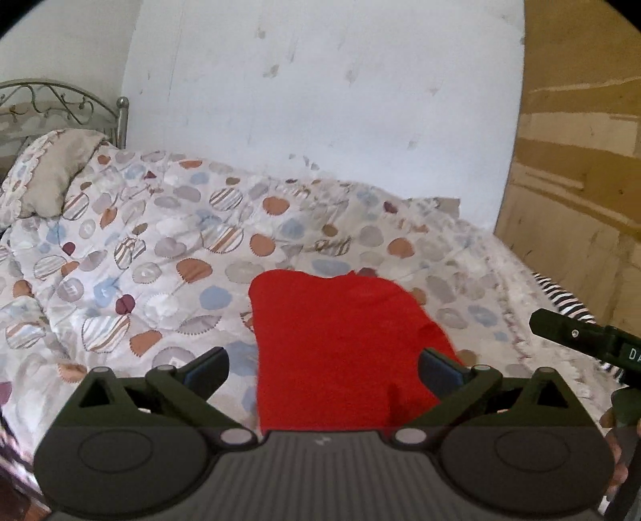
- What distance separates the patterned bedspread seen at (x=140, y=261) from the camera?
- Approximately 44.6 cm.
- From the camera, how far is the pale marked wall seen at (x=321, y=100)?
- Around 134.0 cm.
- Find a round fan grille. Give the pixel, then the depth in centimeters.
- This photo doesn't show any round fan grille.
